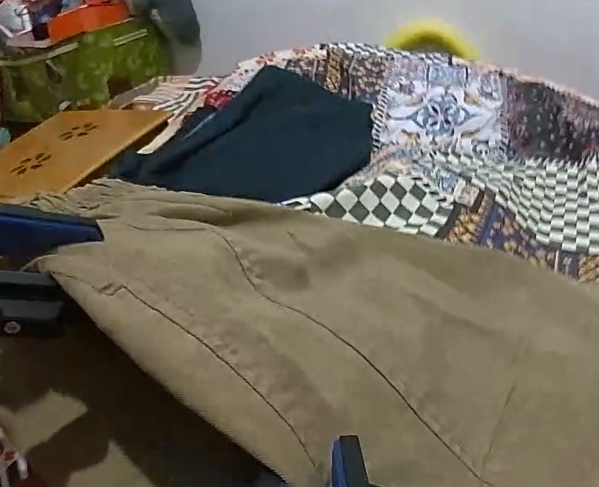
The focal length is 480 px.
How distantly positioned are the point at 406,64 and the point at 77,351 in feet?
2.59

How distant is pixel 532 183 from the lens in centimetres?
55.1

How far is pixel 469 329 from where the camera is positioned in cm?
25.1

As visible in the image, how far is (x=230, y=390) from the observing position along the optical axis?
12.5 cm

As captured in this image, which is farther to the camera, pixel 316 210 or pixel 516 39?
pixel 516 39

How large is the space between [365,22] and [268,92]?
1.05m

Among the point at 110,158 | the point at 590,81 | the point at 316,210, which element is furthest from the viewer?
the point at 590,81

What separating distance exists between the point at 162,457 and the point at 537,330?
0.23 metres

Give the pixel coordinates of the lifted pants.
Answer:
[335, 349]

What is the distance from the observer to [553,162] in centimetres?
58.9

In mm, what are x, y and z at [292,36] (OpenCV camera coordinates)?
(-28, -755, 1626)

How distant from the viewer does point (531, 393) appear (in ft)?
0.73

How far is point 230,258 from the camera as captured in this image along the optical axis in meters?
0.20

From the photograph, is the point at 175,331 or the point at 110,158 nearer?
the point at 175,331

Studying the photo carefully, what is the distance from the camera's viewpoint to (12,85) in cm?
159.1

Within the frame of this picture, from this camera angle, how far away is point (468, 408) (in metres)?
0.20

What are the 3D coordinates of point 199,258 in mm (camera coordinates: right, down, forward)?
(-38, 5, 181)

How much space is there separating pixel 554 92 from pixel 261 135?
49.7cm
